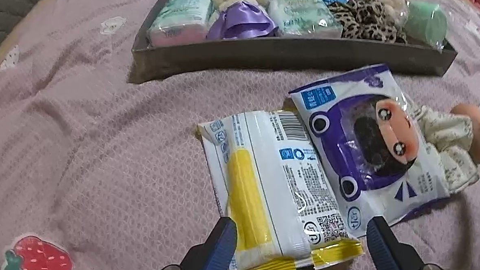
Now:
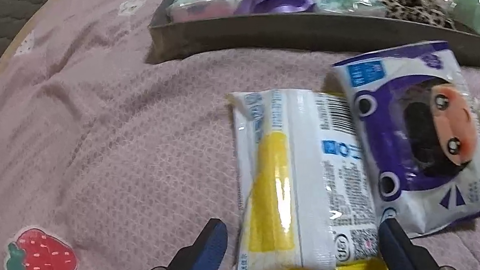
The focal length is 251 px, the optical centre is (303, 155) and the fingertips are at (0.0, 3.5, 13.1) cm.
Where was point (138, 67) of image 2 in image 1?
[122, 87]
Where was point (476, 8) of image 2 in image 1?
[427, 22]
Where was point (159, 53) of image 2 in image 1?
[140, 73]
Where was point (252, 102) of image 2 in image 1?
[216, 129]
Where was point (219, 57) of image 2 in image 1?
[194, 78]
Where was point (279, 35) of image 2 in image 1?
[246, 57]
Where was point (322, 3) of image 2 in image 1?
[285, 26]
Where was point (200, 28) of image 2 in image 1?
[177, 52]
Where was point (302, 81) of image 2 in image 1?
[266, 98]
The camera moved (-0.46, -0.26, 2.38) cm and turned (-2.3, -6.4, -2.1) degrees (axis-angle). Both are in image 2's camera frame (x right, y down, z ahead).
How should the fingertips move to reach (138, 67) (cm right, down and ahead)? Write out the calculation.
Match in image 1: (122, 87)
Lens distortion: too large to triangulate
Depth by eye: about 14.1 cm
Right of the camera: about -11.7 cm
Down from the camera: about -6.2 cm
Offset = (right, down, depth) - fingertips = (-11.7, -6.2, 14.1) - (0.0, 3.5, 13.1) = (-11.7, -9.7, 1.0) cm
If I closed now, would that point be between the fingertips? no
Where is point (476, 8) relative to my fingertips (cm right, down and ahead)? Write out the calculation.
Match in image 1: (427, 22)
Lens distortion: too large to triangulate
Depth by eye: about 14.9 cm
Right of the camera: about 14.8 cm
Down from the camera: about -12.6 cm
Offset = (right, down, depth) - fingertips = (14.8, -12.6, 14.9) - (0.0, 3.5, 13.1) = (14.8, -16.1, 1.8) cm
If I closed now, would that point be between the fingertips? no
